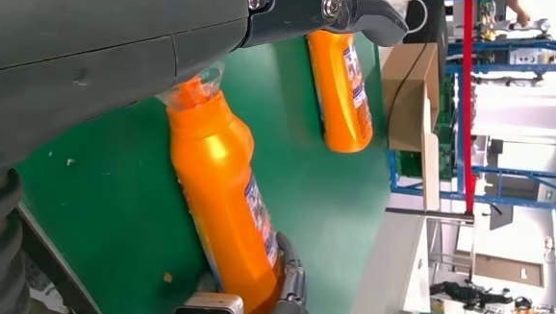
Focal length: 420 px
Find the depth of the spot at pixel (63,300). 0.306 m
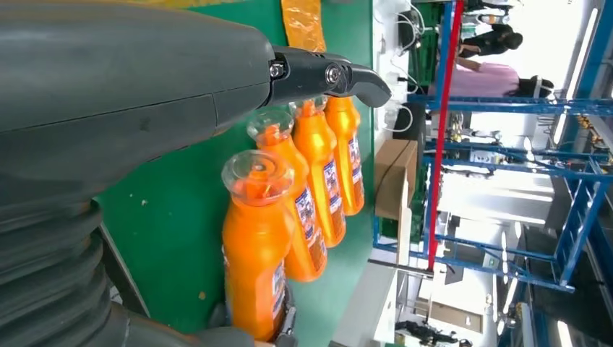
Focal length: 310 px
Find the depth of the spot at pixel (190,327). 0.363 m
